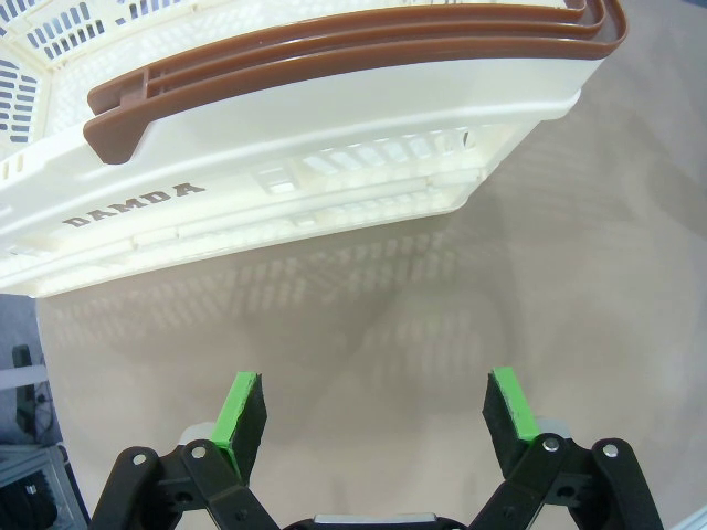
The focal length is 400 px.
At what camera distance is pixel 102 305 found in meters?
0.283

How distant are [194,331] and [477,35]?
0.872ft

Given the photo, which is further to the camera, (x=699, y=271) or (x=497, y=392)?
(x=699, y=271)

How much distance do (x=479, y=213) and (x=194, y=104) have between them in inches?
9.27

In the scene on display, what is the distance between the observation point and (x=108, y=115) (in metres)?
0.083

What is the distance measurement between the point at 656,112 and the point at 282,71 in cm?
38.8

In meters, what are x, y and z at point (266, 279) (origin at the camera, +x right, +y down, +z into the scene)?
(-0.061, 0.006, 0.282)

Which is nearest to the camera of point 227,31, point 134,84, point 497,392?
point 134,84

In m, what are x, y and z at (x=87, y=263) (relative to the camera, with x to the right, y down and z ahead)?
(-0.160, -0.005, 0.206)

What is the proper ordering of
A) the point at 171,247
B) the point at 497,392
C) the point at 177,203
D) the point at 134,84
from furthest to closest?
the point at 171,247, the point at 177,203, the point at 497,392, the point at 134,84

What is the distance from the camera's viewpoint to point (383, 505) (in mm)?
265

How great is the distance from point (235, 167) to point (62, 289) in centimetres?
25.7

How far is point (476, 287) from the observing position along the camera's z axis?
0.278 m

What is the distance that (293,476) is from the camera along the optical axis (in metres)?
0.268

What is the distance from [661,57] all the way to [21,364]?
188.3 cm

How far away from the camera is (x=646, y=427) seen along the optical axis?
26.2 centimetres

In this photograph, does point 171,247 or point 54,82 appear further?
point 54,82

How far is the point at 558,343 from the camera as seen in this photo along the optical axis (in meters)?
0.272

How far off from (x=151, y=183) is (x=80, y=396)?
10.39 inches

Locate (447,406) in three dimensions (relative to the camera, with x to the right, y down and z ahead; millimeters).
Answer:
(68, 96, 271)

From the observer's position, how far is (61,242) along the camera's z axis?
0.591ft

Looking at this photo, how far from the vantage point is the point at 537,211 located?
0.281 m

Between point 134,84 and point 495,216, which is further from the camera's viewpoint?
point 495,216
